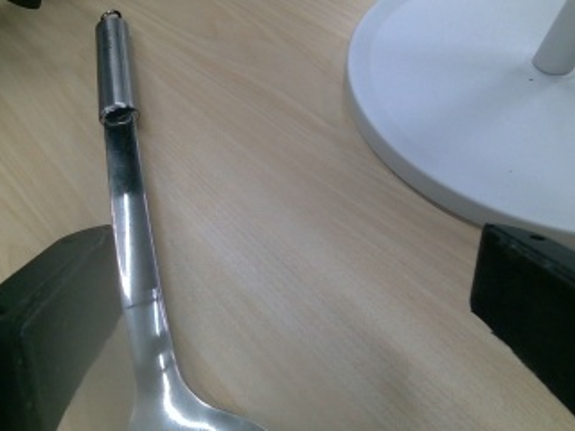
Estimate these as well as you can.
### Judging from the image, how far is the spot at x=13, y=266 from the spot at x=159, y=413?
A) 154 mm
B) 236 mm
C) 101 mm
D) 361 mm
C)

### distance from camera to the spot at x=159, y=413?
A) 134 mm
B) 65 mm
A)

### What's the distance between the spot at x=166, y=187 and the spot at x=550, y=178?
A) 329 mm
B) 174 mm
C) 92 mm
B)

